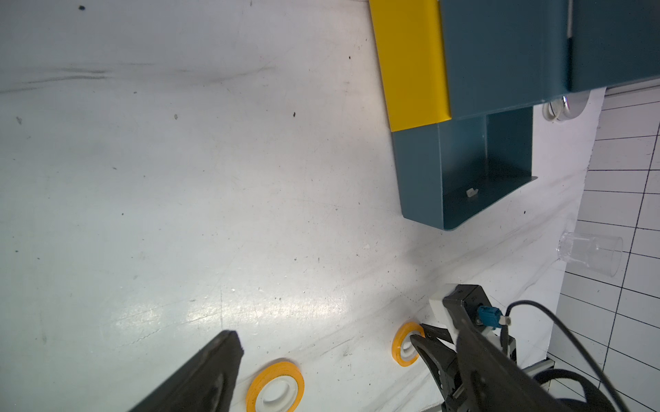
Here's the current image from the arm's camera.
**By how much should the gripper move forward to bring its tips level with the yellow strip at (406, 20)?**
Roughly 17.7 cm

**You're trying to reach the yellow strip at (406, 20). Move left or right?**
Right

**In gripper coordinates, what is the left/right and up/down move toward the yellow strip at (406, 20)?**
Right: 5.7 cm / up: 13.1 cm

